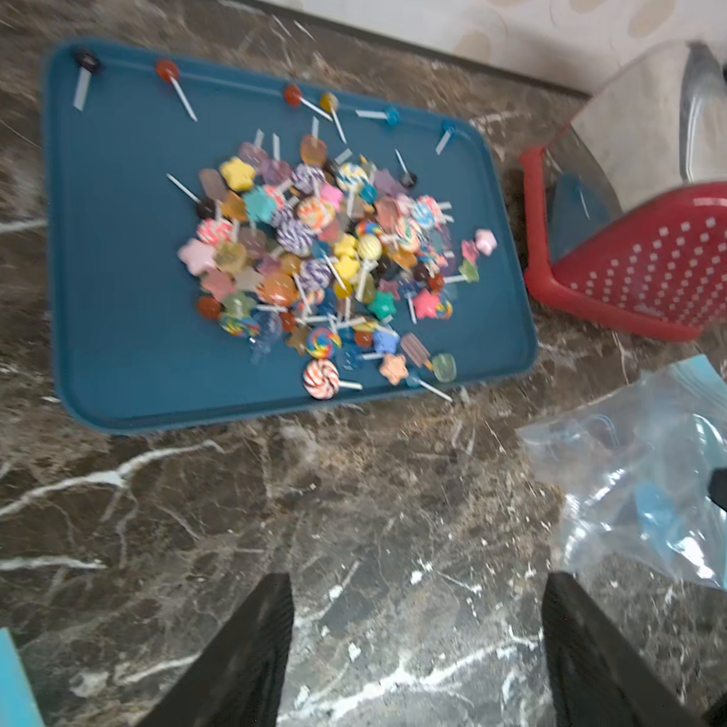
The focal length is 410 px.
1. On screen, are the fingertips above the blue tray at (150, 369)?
no
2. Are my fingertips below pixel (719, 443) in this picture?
yes
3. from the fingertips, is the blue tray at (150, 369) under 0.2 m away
no
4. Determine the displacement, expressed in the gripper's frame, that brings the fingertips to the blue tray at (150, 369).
left: 0.173 m / down: 0.035 m / forward: 0.173 m
